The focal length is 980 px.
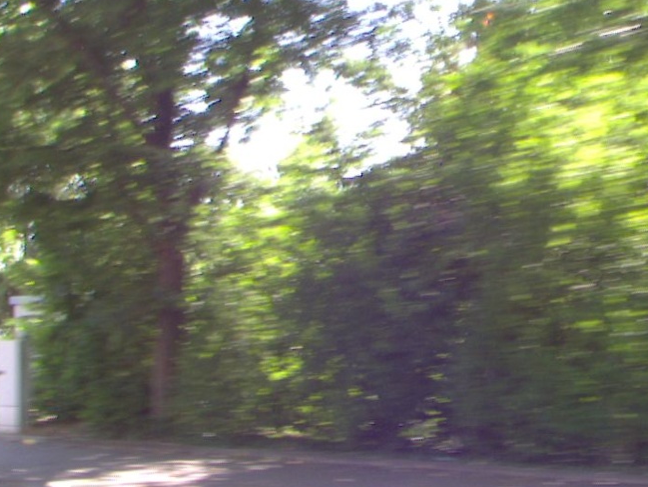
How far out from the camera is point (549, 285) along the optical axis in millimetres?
10448

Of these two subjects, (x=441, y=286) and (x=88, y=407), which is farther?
(x=88, y=407)

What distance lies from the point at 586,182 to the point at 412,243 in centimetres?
307

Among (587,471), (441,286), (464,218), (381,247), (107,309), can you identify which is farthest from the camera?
(107,309)

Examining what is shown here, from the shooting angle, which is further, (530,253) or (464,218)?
(464,218)

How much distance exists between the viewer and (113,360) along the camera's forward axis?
47.6 feet

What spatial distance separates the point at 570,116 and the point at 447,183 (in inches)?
68.4

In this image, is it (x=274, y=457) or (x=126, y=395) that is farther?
(x=126, y=395)

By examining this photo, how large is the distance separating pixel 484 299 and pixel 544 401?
2.18 meters

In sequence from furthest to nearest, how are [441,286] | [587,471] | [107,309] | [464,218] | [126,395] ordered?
[107,309] > [126,395] > [441,286] > [464,218] > [587,471]

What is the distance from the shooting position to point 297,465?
11755mm

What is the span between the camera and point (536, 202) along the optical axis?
10529mm

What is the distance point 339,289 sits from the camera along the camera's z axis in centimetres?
1258

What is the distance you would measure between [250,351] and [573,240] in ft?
17.0

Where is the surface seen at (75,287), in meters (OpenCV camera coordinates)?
(-4.29, 0.76, 17.32)

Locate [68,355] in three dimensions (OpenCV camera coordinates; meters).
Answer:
(-4.19, 1.80, 16.38)

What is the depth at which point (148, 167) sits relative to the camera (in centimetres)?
1334

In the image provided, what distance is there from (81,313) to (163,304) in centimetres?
351

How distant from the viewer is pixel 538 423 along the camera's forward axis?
10.7 m

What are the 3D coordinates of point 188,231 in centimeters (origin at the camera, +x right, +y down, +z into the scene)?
(-192, -15, 1427)

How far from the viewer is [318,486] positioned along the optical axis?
9921 millimetres

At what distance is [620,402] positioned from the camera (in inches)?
411

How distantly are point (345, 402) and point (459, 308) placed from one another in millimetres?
1856
